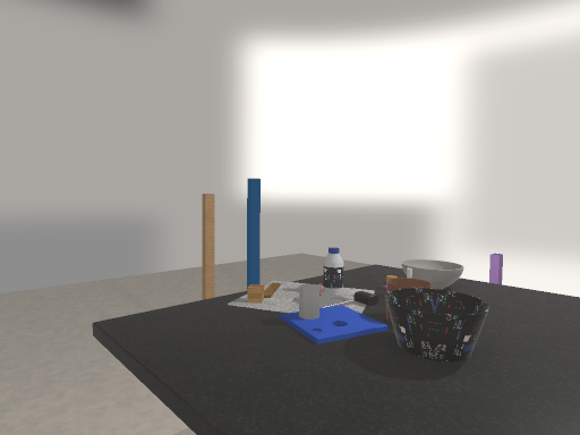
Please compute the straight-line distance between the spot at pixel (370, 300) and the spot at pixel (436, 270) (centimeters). 23.7 centimeters
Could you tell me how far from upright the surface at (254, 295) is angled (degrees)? 0 deg
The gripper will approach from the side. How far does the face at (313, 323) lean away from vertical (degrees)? 86 deg
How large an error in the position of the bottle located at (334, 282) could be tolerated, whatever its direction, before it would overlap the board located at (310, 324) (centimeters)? 13.2 centimeters
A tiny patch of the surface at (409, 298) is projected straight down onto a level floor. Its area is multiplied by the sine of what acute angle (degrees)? 17 deg
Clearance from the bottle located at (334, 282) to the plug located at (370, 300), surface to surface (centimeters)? 6.2 centimeters
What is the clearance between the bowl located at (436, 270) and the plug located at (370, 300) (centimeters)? 18.6 centimeters
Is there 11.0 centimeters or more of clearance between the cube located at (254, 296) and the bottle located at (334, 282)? Yes
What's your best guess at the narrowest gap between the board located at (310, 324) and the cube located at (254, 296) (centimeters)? 12.4 centimeters
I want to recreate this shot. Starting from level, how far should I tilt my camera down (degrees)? 3 deg
